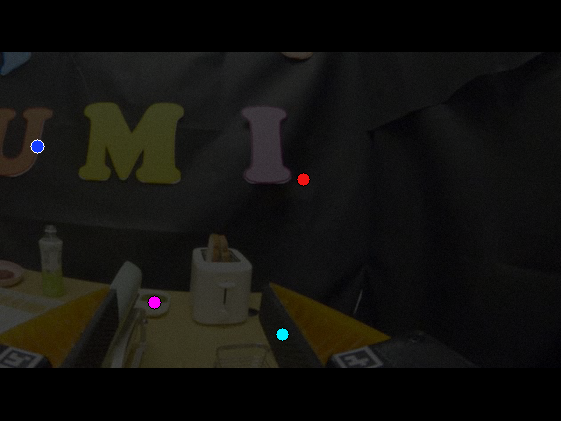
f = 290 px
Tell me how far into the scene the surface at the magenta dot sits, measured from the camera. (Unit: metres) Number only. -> 0.629
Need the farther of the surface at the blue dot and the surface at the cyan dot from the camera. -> surface at the blue dot
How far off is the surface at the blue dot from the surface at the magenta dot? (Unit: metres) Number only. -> 0.704
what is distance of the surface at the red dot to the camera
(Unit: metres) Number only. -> 0.965
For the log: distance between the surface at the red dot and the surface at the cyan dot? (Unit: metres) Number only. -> 0.875
